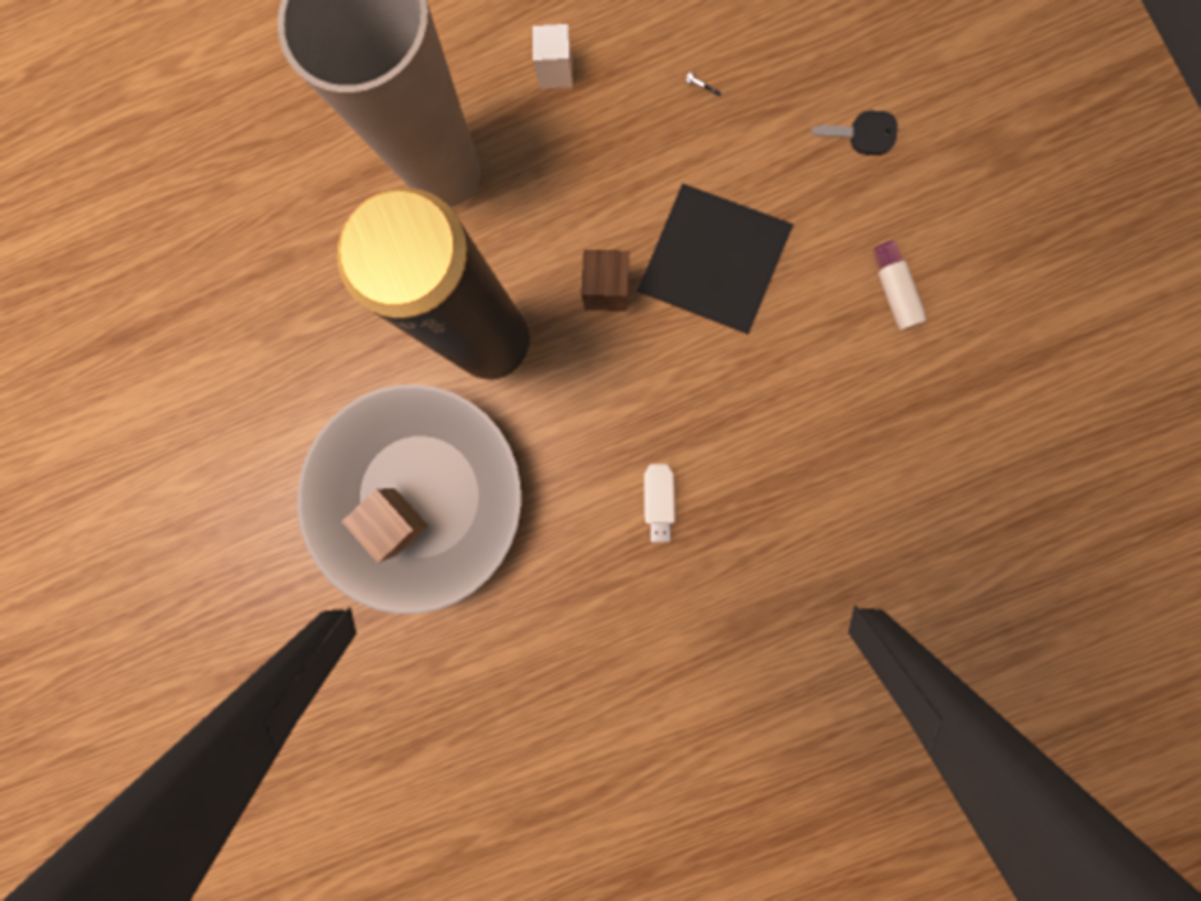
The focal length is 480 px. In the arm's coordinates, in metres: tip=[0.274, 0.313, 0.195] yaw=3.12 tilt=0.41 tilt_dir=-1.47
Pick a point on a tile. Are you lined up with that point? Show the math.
Tile: pixel (715, 258)
Spot straight below the gripper: (618, 521)
Offset right in the picture ≈ 0.063 m
Offset up in the picture ≈ 0.172 m
Picture right, in the arm's axes = (cos(yaw), sin(yaw)) = (cos(3.12), sin(3.12)) = (-1.000, 0.022)
Picture up, in the arm's axes = (-sin(yaw), cos(yaw)) = (-0.022, -1.000)
Move = offset right · picture right + offset up · picture up = 0.063 · (-1.000, 0.022) + 0.172 · (-0.022, -1.000) = (-0.067, -0.171) m
Goal = tip + move = (0.274, 0.313) + (-0.067, -0.171) = (0.207, 0.142) m
Length of the move = √((-0.067)² + (-0.171)²) = 0.184 m
Lined up (within 0.02 m)? 0.184 ≥ 0.02, so no
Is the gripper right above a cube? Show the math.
Cube: pixel (605, 280)
Spot straight below the gripper: (618, 521)
Offset right in the picture ≈ -0.008 m
Offset up in the picture ≈ 0.148 m
Picture right, in the arm's axes = (cos(yaw), sin(yaw)) = (cos(3.12), sin(3.12)) = (-1.000, 0.022)
Picture up, in the arm's axes = (-sin(yaw), cos(yaw)) = (-0.022, -1.000)
Move = offset right · picture right + offset up · picture up = -0.008 · (-1.000, 0.022) + 0.148 · (-0.022, -1.000) = (0.005, -0.148) m
Goal = tip + move = (0.274, 0.313) + (0.005, -0.148) = (0.279, 0.165) m
Length of the move = √(0.005² + (-0.148)²) = 0.148 m
Lined up (within 0.02 m)? 0.148 ≥ 0.02, so no
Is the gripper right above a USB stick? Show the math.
USB stick: pixel (659, 502)
Spot straight below the gripper: (618, 521)
Offset right in the picture ≈ 0.026 m
Offset up in the picture ≈ 0.013 m
Picture right, in the arm's axes = (cos(yaw), sin(yaw)) = (cos(3.12), sin(3.12)) = (-1.000, 0.022)
Picture up, in the arm's axes = (-sin(yaw), cos(yaw)) = (-0.022, -1.000)
Move = offset right · picture right + offset up · picture up = 0.026 · (-1.000, 0.022) + 0.013 · (-0.022, -1.000) = (-0.026, -0.012) m
Goal = tip + move = (0.274, 0.313) + (-0.026, -0.012) = (0.248, 0.301) m
Length of the move = √((-0.026)² + (-0.012)²) = 0.029 m
Lined up (within 0.02 m)? 0.029 ≥ 0.02, so no
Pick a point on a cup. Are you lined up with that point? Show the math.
Cup: pixel (395, 104)
Spot straight below the gripper: (618, 521)
Offset right in the picture ≈ -0.105 m
Offset up in the picture ≈ 0.207 m
Picture right, in the arm's axes = (cos(yaw), sin(yaw)) = (cos(3.12), sin(3.12)) = (-1.000, 0.022)
Picture up, in the arm's axes = (-sin(yaw), cos(yaw)) = (-0.022, -1.000)
Move = offset right · picture right + offset up · picture up = -0.105 · (-1.000, 0.022) + 0.207 · (-0.022, -1.000) = (0.100, -0.209) m
Goal = tip + move = (0.274, 0.313) + (0.100, -0.209) = (0.374, 0.104) m
Length of the move = √(0.100² + (-0.209)²) = 0.232 m
Lined up (within 0.02 m)? 0.232 ≥ 0.02, so no
